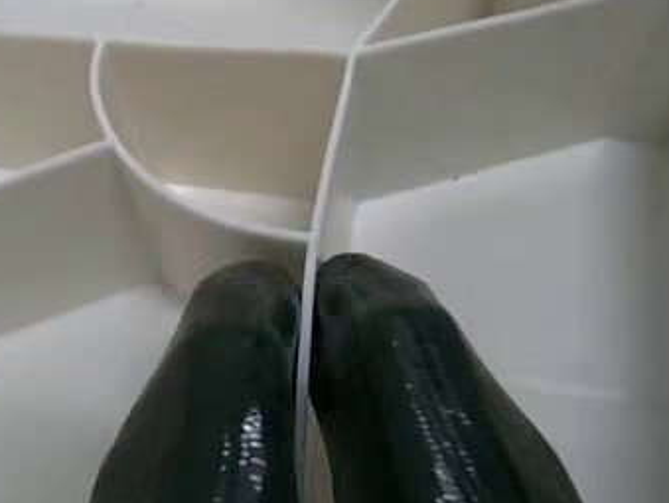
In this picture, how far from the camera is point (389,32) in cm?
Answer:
13.7 cm
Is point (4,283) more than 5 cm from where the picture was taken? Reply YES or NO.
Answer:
YES
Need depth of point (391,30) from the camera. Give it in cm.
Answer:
13.7 cm
